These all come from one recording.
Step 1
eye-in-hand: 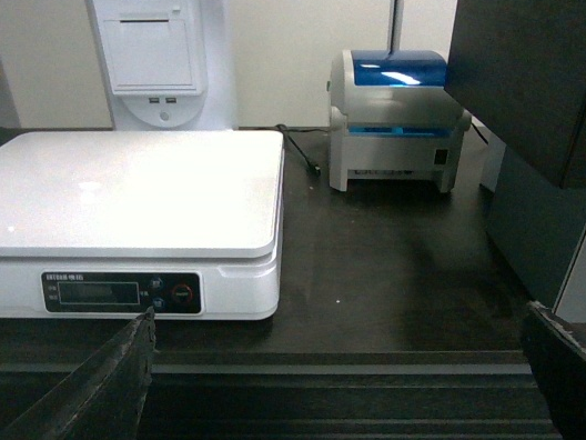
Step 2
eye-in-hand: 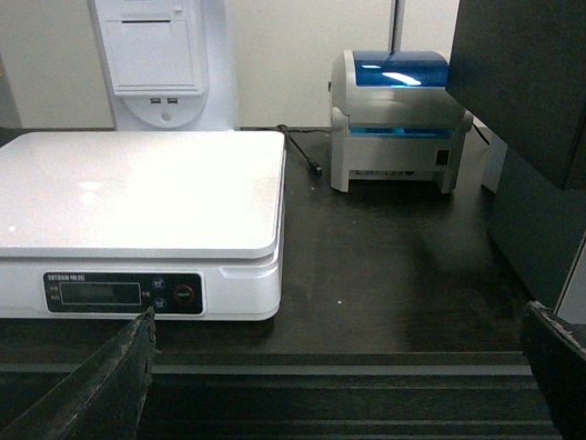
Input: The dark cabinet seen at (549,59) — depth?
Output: The camera sees the dark cabinet seen at (549,59) at a depth of 28.8 centimeters.
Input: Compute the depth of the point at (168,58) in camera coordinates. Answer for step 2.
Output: The distance from the camera to the point at (168,58) is 58.9 centimeters.
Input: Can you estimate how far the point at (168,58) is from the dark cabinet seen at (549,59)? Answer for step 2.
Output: The distance from the dark cabinet seen at (549,59) to the point at (168,58) is 46.1 centimeters.
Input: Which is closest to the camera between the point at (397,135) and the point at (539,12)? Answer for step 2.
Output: Looking at the point at (397,135) and the point at (539,12), the camera sits closer to the point at (539,12).
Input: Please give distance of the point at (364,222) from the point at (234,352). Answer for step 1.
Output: In the real scene, the point at (364,222) and the point at (234,352) are separated by 26.0 centimeters, point to point.
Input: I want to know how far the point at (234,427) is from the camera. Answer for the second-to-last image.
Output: From the look of it, the point at (234,427) is 40.5 centimeters from the camera.
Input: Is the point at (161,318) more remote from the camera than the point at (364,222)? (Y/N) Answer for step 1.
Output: N
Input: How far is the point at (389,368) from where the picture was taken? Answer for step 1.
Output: The camera sees the point at (389,368) at a depth of 38.5 centimeters.
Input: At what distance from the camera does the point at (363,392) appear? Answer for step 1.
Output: The point at (363,392) appears at a camera distance of 39.3 centimeters.
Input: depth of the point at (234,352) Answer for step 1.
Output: The depth at the point at (234,352) is 37.3 centimeters.
